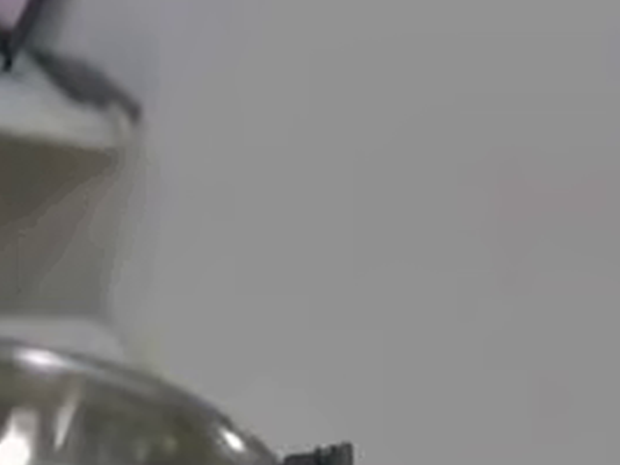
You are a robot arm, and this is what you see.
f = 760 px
Question: Tell me how far into the scene pixel <405, 338> sits, measured from the camera. In inches, please.
Answer: 26.3 in.

Question: Estimate the distance that separates pixel <319, 298> and pixel <442, 189>. In inches, please.
Answer: 7.3 in.

Question: What's the 3D distance pixel <101, 349> to pixel <405, 338>? In inches, please.
Answer: 16.2 in.

Question: Give me the range from the camera to pixel <470, 394>. In inches, please.
Answer: 23.9 in.

